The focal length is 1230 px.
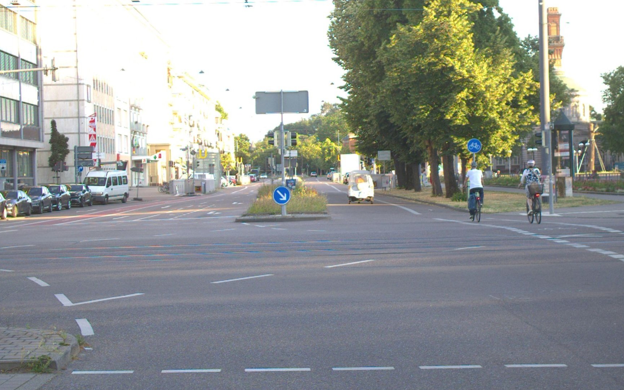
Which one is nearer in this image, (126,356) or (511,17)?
(126,356)

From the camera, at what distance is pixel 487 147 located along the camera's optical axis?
2049 inches

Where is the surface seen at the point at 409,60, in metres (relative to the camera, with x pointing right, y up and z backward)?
(4.92, 6.73, -62.04)

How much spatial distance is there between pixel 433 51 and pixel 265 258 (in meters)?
39.0

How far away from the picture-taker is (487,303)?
14.9 metres

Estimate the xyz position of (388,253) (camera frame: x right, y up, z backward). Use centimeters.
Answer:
(142, -107, -2267)

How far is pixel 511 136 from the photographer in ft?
196

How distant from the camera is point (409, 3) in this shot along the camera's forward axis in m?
68.6

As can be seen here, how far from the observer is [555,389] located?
9.21m

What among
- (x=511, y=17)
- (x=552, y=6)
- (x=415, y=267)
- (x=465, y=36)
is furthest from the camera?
(x=511, y=17)

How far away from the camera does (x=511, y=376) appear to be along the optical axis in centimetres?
968

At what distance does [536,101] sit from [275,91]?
19.5m

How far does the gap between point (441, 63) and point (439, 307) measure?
46.1m

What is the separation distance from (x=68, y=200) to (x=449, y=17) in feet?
95.8

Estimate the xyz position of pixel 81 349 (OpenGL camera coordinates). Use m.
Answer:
(-1.99, -1.32, -10.61)

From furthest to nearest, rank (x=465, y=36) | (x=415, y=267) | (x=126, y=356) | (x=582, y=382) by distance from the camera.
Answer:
(x=465, y=36) > (x=415, y=267) > (x=126, y=356) > (x=582, y=382)

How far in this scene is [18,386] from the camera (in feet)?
30.6

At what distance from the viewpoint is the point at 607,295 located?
613 inches

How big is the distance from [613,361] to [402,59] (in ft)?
182

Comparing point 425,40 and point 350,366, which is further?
point 425,40

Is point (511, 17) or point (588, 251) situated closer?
point (588, 251)

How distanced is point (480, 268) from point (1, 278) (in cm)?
745

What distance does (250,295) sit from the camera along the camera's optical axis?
15882 millimetres
